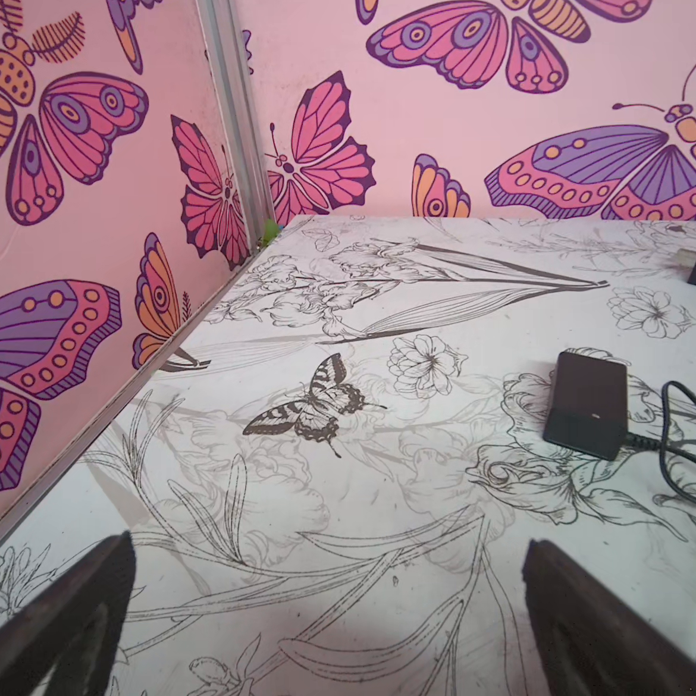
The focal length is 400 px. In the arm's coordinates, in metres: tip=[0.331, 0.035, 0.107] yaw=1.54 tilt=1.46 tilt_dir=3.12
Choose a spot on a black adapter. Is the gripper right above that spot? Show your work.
Black adapter: at (588, 420)
Spot straight below the gripper: below the picture
Error right in the picture ≈ 0.131 m
Error up in the picture ≈ 0.096 m
Picture right, in the arm's axes = (cos(yaw), sin(yaw)) = (cos(1.54), sin(1.54)) = (0.031, 1.000)
Picture up, in the arm's axes = (-sin(yaw), cos(yaw)) = (-1.000, 0.031)
Move = error right * picture right + error up * picture up = 0.131 * (0.031, 1.000) + 0.096 * (-1.000, 0.031) = (-0.092, 0.134) m
Goal = tip + move = (0.331, 0.035) + (-0.092, 0.134) = (0.239, 0.169) m
Distance to move = sqrt((-0.092)^2 + 0.134^2) = 0.163 m
Lined up (within 0.02 m)? 0.163 >= 0.02, so no
